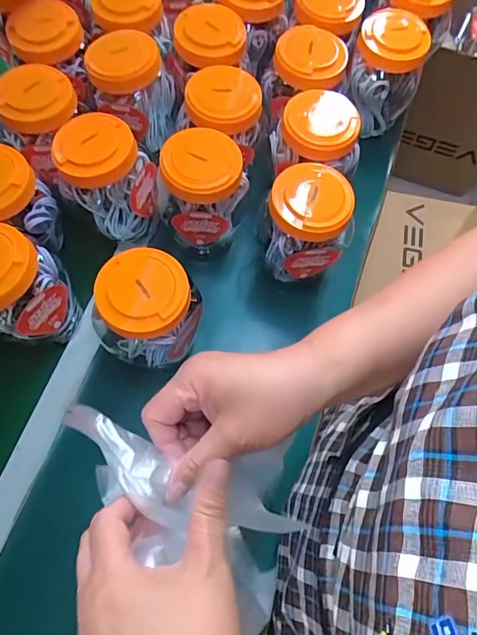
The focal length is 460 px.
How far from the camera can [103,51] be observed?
58.6cm

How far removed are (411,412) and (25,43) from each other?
0.650 metres

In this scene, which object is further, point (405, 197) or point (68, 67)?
point (405, 197)

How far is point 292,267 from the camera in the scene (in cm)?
57.9

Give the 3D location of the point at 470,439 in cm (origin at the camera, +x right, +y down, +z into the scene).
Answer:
(9.5, 5.0, 18.8)

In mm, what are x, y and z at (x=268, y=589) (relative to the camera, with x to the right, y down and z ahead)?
(27, 245, 412)

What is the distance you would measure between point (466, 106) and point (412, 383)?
61.87 inches

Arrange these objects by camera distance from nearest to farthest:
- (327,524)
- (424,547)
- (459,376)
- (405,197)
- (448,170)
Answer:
1. (424,547)
2. (459,376)
3. (327,524)
4. (405,197)
5. (448,170)

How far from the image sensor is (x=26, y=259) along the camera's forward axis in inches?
19.01

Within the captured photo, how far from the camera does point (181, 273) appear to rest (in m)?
0.479

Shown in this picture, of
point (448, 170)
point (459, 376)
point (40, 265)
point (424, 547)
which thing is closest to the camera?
point (424, 547)

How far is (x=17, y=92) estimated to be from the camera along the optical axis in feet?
1.863

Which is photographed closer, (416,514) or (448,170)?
(416,514)

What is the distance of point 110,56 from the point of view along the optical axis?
59.0 centimetres

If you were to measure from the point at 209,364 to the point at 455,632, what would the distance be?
0.179 metres

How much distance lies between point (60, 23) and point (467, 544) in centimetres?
71.8

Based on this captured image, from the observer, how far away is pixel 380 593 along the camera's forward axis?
197mm

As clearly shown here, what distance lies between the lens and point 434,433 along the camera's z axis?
0.201m

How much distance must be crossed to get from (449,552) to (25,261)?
0.454 metres

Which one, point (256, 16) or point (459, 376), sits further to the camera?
point (256, 16)

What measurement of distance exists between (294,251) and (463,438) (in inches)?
15.29

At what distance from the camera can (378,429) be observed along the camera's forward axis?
355mm

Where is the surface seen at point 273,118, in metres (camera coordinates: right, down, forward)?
(0.052, -0.289, 0.678)
